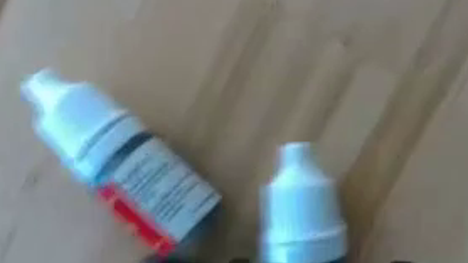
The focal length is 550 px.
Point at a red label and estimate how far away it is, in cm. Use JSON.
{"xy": [143, 228], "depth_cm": 11.0}
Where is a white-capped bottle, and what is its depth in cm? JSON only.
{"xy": [303, 236], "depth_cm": 11.3}
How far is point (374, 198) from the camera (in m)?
0.128
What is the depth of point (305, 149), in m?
0.123
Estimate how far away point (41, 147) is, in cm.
12.8
